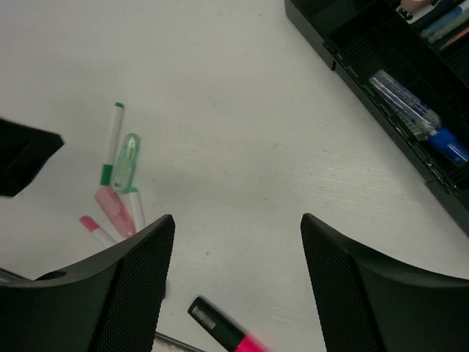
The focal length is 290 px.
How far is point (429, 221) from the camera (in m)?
0.311
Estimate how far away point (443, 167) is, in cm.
30.6
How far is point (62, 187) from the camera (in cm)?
42.6
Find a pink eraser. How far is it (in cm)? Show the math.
Position in the image: (111, 204)
Edges: (107, 217), (123, 206)
Span in the image = sqrt((123 - 107)^2 + (217 - 206)^2) = 19 px
Actual span ≈ 2.6 cm
Depth = focal length * actual span / span in the image = 290 * 2.6 / 19 = 39.7 cm
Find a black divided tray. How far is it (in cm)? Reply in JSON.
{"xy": [360, 37], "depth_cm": 35.0}
